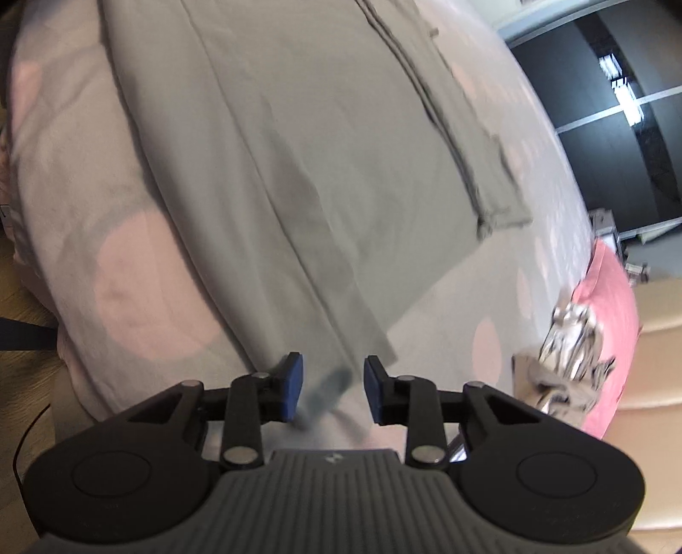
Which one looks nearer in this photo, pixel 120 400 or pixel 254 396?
pixel 254 396

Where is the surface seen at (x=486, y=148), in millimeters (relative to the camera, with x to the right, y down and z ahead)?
(217, -198, 391)

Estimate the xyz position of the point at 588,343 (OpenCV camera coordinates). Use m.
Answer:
(0.386, 0.086, 0.368)

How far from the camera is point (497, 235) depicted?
1.152 feet

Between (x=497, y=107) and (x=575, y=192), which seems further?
(x=575, y=192)

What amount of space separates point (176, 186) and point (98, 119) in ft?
0.23

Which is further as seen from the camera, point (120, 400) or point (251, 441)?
point (120, 400)

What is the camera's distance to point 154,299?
13.7 cm

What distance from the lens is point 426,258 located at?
0.25 metres

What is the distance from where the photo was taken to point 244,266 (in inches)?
6.22

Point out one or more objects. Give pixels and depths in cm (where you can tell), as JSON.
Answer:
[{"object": "crumpled light garment", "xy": [567, 354], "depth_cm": 37.5}, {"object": "pink pillow", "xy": [610, 298]}]

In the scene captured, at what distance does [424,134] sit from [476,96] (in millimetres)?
279

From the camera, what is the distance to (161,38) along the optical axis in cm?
13.8

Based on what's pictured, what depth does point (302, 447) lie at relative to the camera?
0.16 metres

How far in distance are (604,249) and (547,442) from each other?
4.571ft

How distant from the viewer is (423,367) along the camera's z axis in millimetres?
230

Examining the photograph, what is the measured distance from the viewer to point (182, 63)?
5.80 inches

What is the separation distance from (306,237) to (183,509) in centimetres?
16.0
